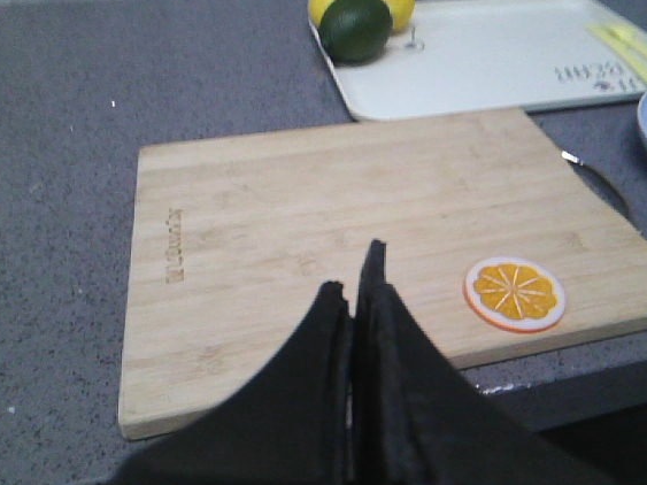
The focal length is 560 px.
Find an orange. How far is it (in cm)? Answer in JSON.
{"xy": [511, 292], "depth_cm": 33.0}
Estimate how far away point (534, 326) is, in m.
0.311
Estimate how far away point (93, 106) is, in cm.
53.5
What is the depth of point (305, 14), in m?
0.735
